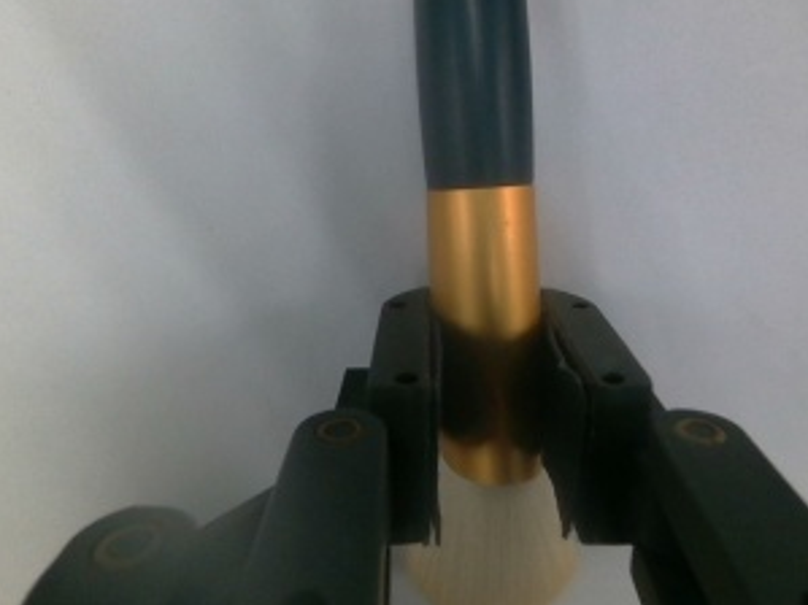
Width of the gold ferrule please. Use meters. Leave out the unit. 0.013
What size is the gold ferrule along its longest edge (meters)? Leave out the unit. 0.038
How far off is the large makeup brush from whoever took this picture (meters)? Leave out the unit. 0.078
